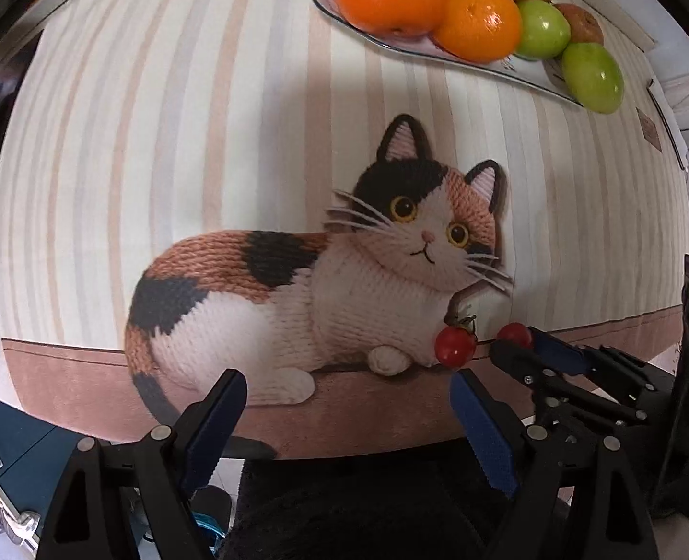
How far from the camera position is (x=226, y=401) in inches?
3.61

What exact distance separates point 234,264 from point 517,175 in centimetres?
19.9

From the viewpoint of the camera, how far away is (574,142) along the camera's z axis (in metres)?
0.177

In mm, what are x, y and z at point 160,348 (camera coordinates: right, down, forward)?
(-121, 44, 162)

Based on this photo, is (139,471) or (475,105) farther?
(475,105)

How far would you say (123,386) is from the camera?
0.531 ft

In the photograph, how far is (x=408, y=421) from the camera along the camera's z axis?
0.600ft

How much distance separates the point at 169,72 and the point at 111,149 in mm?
69

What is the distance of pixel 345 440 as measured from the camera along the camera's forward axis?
18.0cm

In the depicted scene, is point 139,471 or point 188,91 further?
point 188,91

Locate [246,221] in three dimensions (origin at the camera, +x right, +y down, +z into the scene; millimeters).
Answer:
(-56, -34, 161)

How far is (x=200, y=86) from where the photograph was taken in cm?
14.9

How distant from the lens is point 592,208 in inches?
7.23

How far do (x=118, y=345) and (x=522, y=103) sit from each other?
35.2 cm

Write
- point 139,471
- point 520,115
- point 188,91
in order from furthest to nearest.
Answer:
point 520,115 → point 188,91 → point 139,471

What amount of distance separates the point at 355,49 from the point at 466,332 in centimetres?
20.0

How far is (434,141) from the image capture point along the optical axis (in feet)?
0.547
